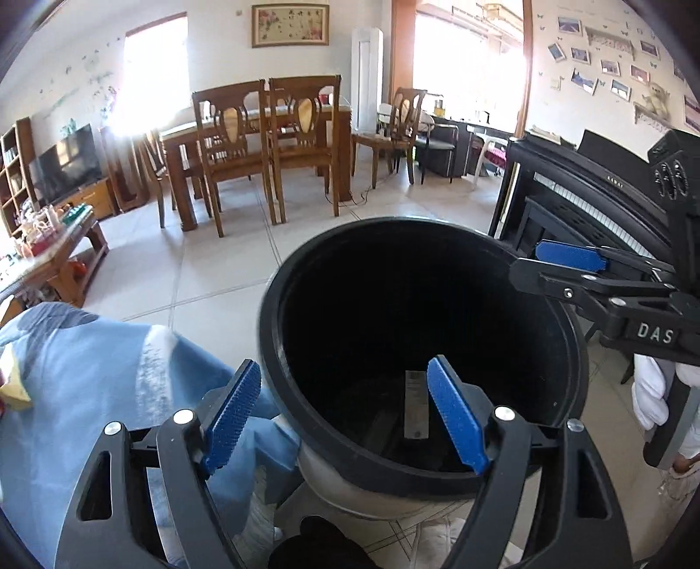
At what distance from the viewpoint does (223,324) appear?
3.703ft

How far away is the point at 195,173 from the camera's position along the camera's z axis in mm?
1678

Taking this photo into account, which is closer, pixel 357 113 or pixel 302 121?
pixel 302 121

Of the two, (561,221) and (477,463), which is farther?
(561,221)

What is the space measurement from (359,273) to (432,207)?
2.137 m

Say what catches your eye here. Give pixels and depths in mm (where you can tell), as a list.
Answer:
- pale carton (416, 405)
- black bin (271, 324): 172 mm

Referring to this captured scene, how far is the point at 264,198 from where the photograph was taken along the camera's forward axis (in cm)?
218.1

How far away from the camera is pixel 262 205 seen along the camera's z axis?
2.071m

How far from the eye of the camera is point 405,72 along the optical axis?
104.64 inches

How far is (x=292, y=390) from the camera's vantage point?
5.31 inches

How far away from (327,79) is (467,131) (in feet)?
6.739

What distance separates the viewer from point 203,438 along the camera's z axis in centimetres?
6.5

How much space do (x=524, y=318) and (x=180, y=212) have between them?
7.043ft

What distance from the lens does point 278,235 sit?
1.707m

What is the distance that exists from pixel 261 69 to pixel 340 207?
7.511 ft

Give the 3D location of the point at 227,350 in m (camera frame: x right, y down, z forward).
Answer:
(-0.483, 0.235, 1.027)

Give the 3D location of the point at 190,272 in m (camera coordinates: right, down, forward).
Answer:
(-0.912, -0.126, 1.413)
